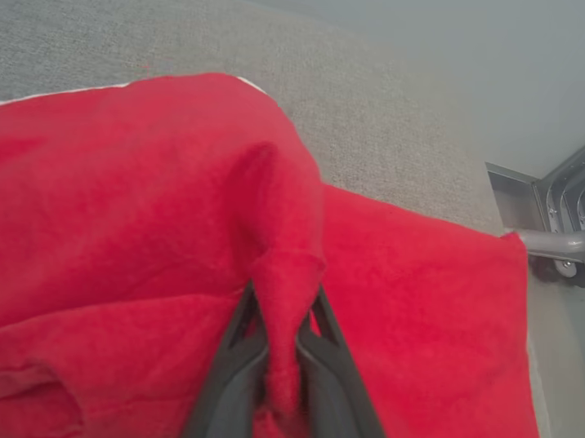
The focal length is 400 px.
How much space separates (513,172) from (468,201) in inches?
25.73

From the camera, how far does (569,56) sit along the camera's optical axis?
0.623 meters

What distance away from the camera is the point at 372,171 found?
246mm

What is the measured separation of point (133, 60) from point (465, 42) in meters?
0.552

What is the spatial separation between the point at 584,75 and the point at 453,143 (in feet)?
1.716

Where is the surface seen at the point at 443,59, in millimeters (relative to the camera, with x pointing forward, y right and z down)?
(647, 239, -253)

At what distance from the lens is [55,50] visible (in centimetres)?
21.9

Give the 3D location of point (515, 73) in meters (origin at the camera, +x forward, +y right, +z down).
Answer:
(0.657, 0.360, -0.236)

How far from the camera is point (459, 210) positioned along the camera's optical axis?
25.5 cm

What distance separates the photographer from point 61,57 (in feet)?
0.713

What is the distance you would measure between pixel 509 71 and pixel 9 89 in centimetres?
69.6

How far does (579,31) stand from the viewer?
0.588 metres

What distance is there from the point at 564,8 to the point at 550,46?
0.063 m

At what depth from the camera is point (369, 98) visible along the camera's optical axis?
28.9cm

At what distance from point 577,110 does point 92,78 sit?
2.601 ft

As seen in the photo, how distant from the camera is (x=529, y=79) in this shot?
2.186 feet

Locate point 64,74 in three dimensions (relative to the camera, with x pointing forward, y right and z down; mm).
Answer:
(211, -123, -78)

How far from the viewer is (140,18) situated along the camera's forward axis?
0.854ft
